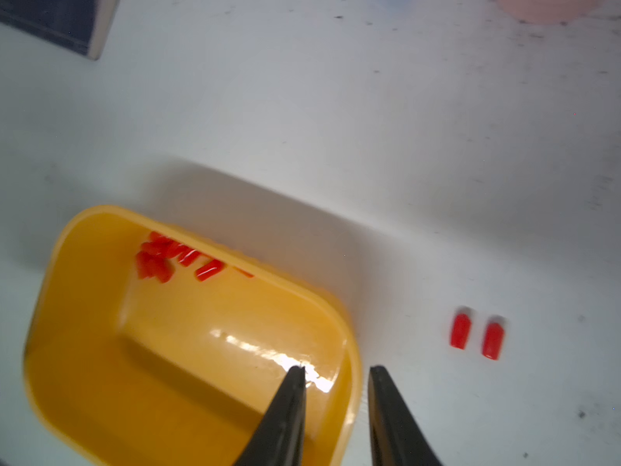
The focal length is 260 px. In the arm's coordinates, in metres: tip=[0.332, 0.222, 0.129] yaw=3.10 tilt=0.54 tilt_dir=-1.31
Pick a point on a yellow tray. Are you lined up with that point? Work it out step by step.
Yellow tray: pixel (157, 364)
Where the gripper would land: (358, 305)
Offset right in the image ≈ -0.184 m
Offset up in the image ≈ -0.058 m
Image right, in the arm's axes = (cos(yaw), sin(yaw)) = (cos(3.10), sin(3.10)) = (-0.999, 0.042)
Image up, in the arm's axes = (-sin(yaw), cos(yaw)) = (-0.042, -0.999)
Move = offset right × image right + offset up × image up = -0.184 × (-0.999, 0.042) + (-0.058) × (-0.042, -0.999) = (0.186, 0.050) m
Target = tip + move = (0.332, 0.222) + (0.186, 0.050) = (0.518, 0.272) m
Distance to move = √(0.186² + 0.050²) = 0.193 m
Lined up (within 0.02 m)? 0.193 ≥ 0.02, so no
